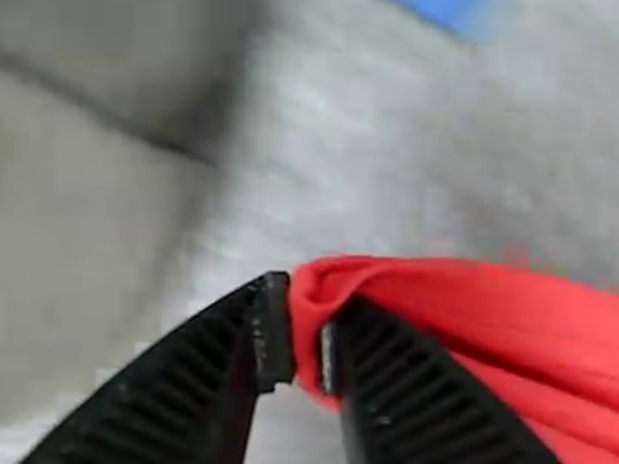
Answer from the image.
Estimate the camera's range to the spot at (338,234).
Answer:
16.6 cm
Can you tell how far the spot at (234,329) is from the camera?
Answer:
11.5 cm
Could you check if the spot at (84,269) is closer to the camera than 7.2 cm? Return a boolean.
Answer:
false
